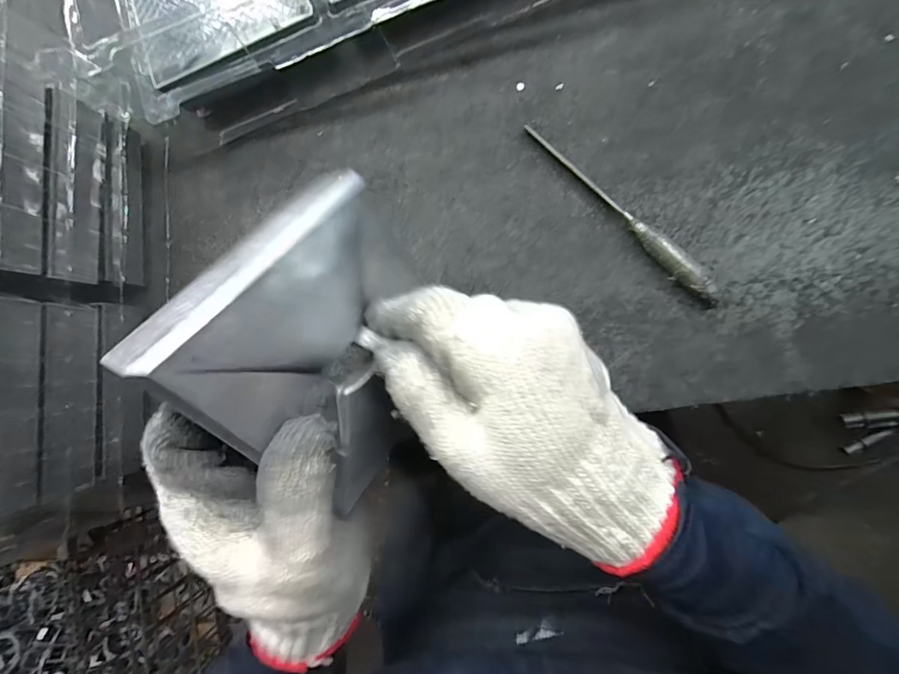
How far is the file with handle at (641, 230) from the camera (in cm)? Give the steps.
Edges: (524, 131), (720, 298)
Actual size ≈ 17.8 cm
Size in the image = sqrt((720 - 524)^2 + (298 - 131)^2) = 257 px
Focal length ≈ 390 px
Depth = focal length * actual size / size in the image = 390 * 17.8 / 257 = 27.0 cm
